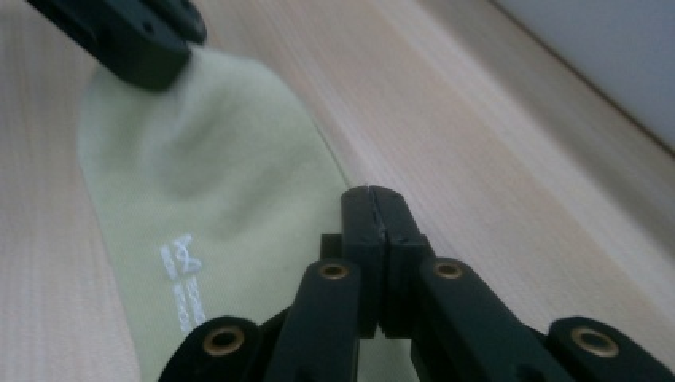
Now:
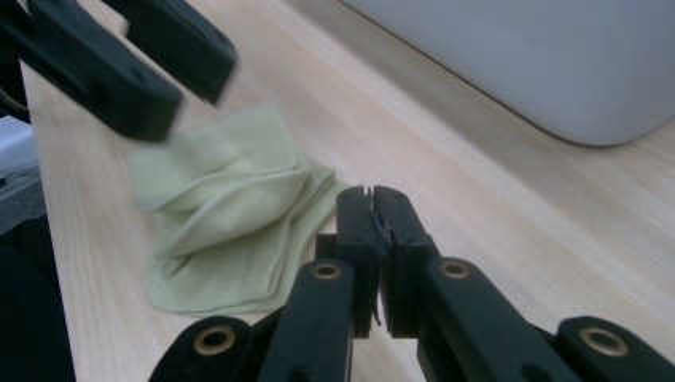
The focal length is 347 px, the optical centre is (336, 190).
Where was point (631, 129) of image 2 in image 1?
out of view
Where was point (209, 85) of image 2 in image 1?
moved
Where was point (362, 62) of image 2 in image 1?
[551, 143]
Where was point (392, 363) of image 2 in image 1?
out of view
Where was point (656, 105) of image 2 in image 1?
out of view
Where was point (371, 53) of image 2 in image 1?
[566, 126]
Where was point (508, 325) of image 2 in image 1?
on the gripper
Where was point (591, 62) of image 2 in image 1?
out of view
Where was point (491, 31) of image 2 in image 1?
out of view
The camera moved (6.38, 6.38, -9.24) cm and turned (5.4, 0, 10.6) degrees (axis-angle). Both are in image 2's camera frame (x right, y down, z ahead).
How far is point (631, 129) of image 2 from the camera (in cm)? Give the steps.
In image 1: out of view, so can't triangulate
Estimated depth ≈ 15.0 cm
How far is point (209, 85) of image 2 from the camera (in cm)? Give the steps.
In image 1: it moved, so can't triangulate
Estimated depth ≈ 12.3 cm
